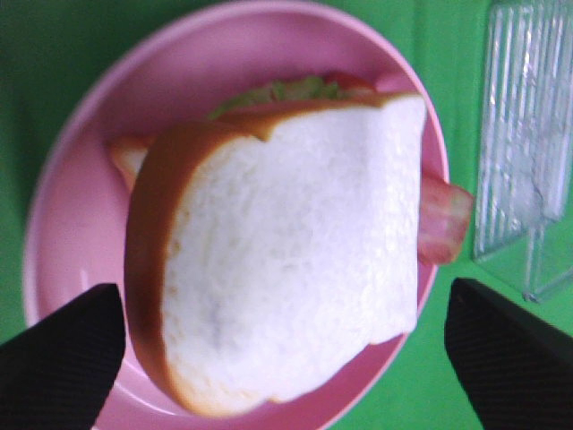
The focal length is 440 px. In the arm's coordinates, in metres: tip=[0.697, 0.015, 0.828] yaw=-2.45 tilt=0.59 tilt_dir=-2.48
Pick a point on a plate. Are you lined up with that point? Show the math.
Plate: at (226, 48)
Where the gripper would land: (275, 303)
Gap right in the image ≈ 0.025 m (as if seen from straight overhead; perspective puts the point's pixel left of the landing spot)
Gap up in the image ≈ 0.063 m
Image right, in the arm's axes = (cos(yaw), sin(yaw)) = (cos(-2.45), sin(-2.45)) = (-0.770, -0.638)
Image up, in the arm's axes = (-sin(yaw), cos(yaw)) = (0.638, -0.770)
Move = gap right × image right + gap up × image up = 0.025 × (-0.770, -0.638) + 0.063 × (0.638, -0.770) = (0.021, -0.064) m
Goal = tip + move = (0.697, 0.015) + (0.021, -0.064) = (0.718, -0.049) m
Distance to move = √(0.021² + (-0.064)²) = 0.067 m
Lined up (within 0.02 m)? 0.067 ≥ 0.02, so no
